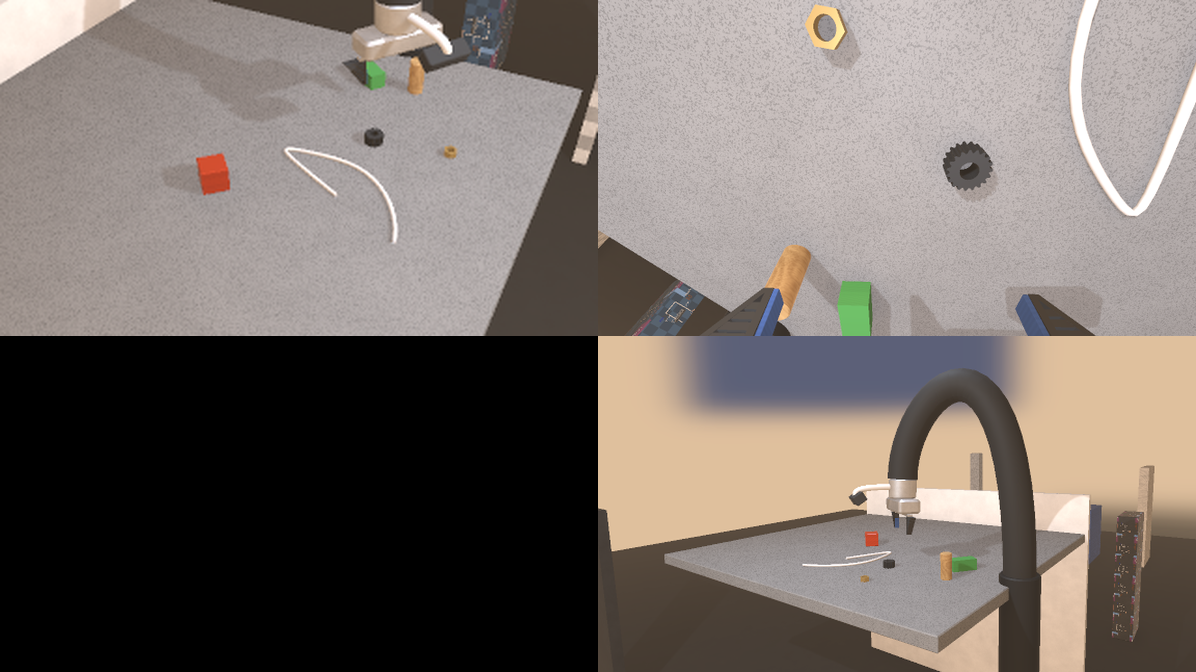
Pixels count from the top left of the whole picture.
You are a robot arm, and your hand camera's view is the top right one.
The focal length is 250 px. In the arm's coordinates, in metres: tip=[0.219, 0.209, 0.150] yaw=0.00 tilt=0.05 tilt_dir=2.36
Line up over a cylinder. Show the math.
Cylinder: pixel (790, 275)
Spot straight below the gripper: (897, 188)
Error right in the image ≈ -0.086 m
Error up in the image ≈ -0.067 m
Image right, in the arm's axes = (cos(yaw), sin(yaw)) = (cos(0.00), sin(0.00)) = (1.000, 0.000)
Image up, in the arm's axes = (-sin(yaw), cos(yaw)) = (0.000, 1.000)
Move = error right × image right + error up × image up = -0.086 × (1.000, 0.000) + (-0.067) × (0.000, 1.000) = (-0.086, -0.067) m
New position = tip + move = (0.219, 0.209) + (-0.086, -0.067) = (0.133, 0.142) m
Length of the move = √((-0.086)² + (-0.067)²) = 0.109 m
Lined up before the move (within 0.02 m)? 0.109 ≥ 0.02, so no
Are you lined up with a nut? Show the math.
Nut: pixel (814, 30)
Spot straight below the gripper: (897, 188)
Error right in the image ≈ -0.052 m
Error up in the image ≈ 0.104 m
Image right, in the arm's axes = (cos(yaw), sin(yaw)) = (cos(0.00), sin(0.00)) = (1.000, 0.000)
Image up, in the arm's axes = (-sin(yaw), cos(yaw)) = (0.000, 1.000)
Move = error right × image right + error up × image up = -0.052 × (1.000, 0.000) + 0.104 × (0.000, 1.000) = (-0.052, 0.104) m
New position = tip + move = (0.219, 0.209) + (-0.052, 0.104) = (0.167, 0.313) m
Length of the move = √((-0.052)² + 0.104²) = 0.116 m
Lined up (within 0.02 m)? 0.116 ≥ 0.02, so no
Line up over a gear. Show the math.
Gear: pixel (970, 172)
Spot straight below the gripper: (897, 188)
Error right in the image ≈ 0.051 m
Error up in the image ≈ 0.020 m
Image right, in the arm's axes = (cos(yaw), sin(yaw)) = (cos(0.00), sin(0.00)) = (1.000, 0.000)
Image up, in the arm's axes = (-sin(yaw), cos(yaw)) = (0.000, 1.000)
Move = error right × image right + error up × image up = 0.051 × (1.000, 0.000) + 0.020 × (0.000, 1.000) = (0.051, 0.020) m
New position = tip + move = (0.219, 0.209) + (0.051, 0.020) = (0.270, 0.229) m
Length of the move = √(0.051² + 0.020²) = 0.055 m
Lined up before the move (within 0.02 m)? 0.055 ≥ 0.02, so no
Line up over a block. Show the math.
Block: pixel (856, 311)
Spot straight below the gripper: (897, 188)
Error right in the image ≈ -0.033 m
Error up in the image ≈ -0.121 m
Image right, in the arm's axes = (cos(yaw), sin(yaw)) = (cos(0.00), sin(0.00)) = (1.000, 0.000)
Image up, in the arm's axes = (-sin(yaw), cos(yaw)) = (0.000, 1.000)
Move = error right × image right + error up × image up = -0.033 × (1.000, 0.000) + (-0.121) × (0.000, 1.000) = (-0.033, -0.121) m
New position = tip + move = (0.219, 0.209) + (-0.033, -0.121) = (0.186, 0.088) m
Length of the move = √((-0.033)² + (-0.121)²) = 0.125 m
Lined up before the move (within 0.02 m)? 0.125 ≥ 0.02, so no
